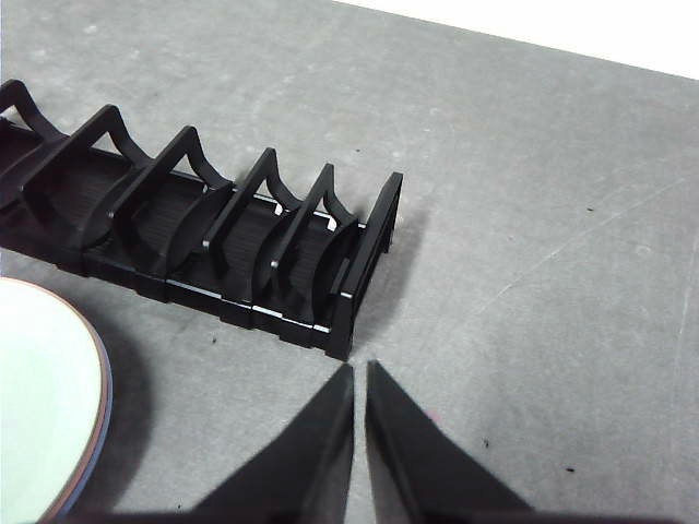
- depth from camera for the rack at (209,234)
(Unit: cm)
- 31.0 centimetres.
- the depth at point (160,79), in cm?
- 53.4 centimetres.
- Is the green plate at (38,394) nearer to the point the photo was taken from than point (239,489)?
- No.
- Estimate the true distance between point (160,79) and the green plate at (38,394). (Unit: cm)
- 35.9 centimetres.
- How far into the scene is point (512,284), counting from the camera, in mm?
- 397 millimetres.
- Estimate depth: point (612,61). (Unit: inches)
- 24.7 inches.
